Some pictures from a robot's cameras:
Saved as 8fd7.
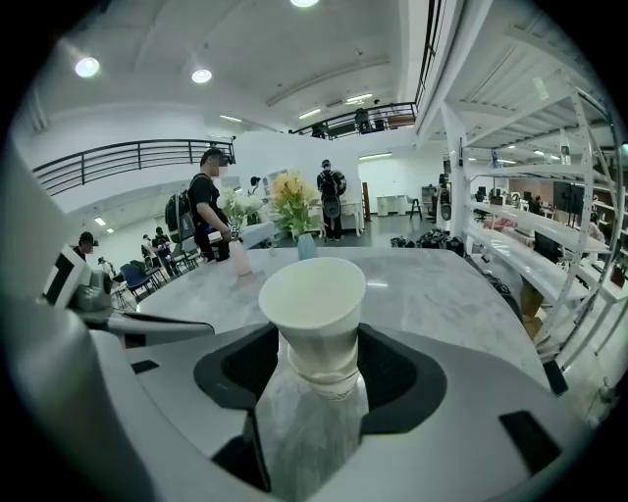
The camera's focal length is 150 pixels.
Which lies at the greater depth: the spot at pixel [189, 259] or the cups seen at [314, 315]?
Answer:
Between the spot at pixel [189, 259] and the cups seen at [314, 315], the greater distance from the camera belongs to the spot at pixel [189, 259].
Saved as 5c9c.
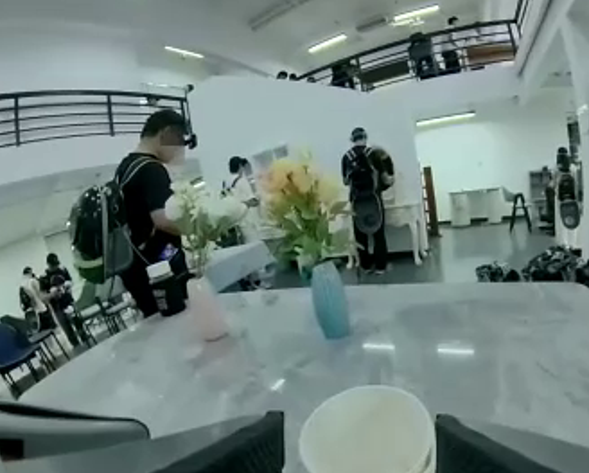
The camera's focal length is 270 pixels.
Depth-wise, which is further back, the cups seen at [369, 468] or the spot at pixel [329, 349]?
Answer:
For the cups seen at [369, 468] versus the spot at pixel [329, 349], the deeper object is the spot at pixel [329, 349].
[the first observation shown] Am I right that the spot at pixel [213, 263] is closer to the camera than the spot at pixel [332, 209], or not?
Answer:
Yes.
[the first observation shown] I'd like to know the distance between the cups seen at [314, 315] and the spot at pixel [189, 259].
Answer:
The estimated distance from the spot at pixel [189, 259] to the cups seen at [314, 315] is 367 centimeters.
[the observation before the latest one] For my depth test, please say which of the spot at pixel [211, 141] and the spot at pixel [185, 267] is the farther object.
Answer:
Of the pair the spot at pixel [211, 141] and the spot at pixel [185, 267], the one farther out is the spot at pixel [211, 141].
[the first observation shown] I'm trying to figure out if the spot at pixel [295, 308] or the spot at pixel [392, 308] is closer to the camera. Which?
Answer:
Of the spot at pixel [295, 308] and the spot at pixel [392, 308], the shallower in depth is the spot at pixel [295, 308].
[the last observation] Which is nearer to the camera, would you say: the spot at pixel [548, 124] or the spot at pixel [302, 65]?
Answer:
When the spot at pixel [548, 124] and the spot at pixel [302, 65] are compared by distance to the camera, the closer is the spot at pixel [548, 124].
